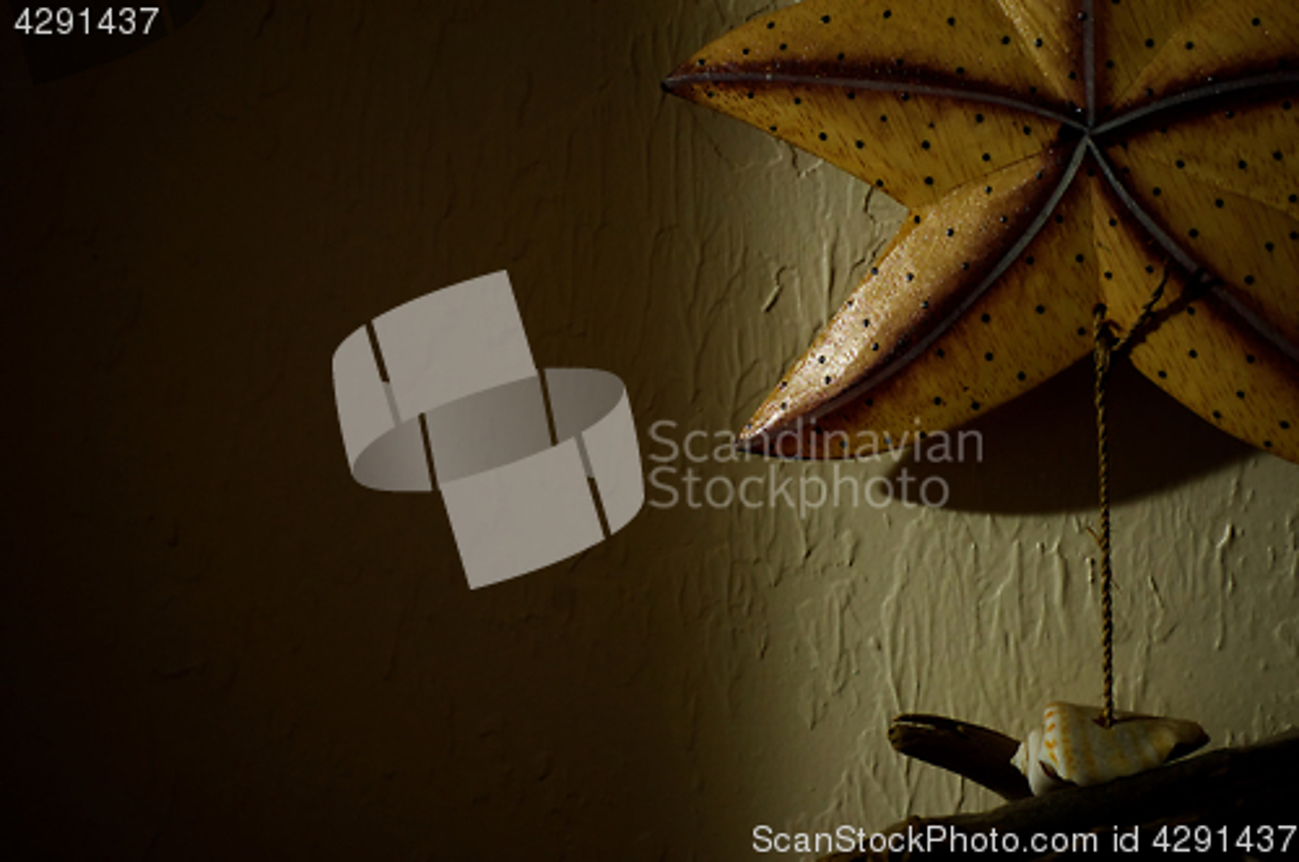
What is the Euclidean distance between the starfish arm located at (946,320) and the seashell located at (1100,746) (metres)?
0.109 meters
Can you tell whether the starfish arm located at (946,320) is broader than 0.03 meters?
Yes
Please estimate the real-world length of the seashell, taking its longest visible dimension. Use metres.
0.047 meters
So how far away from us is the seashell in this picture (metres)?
0.323 meters
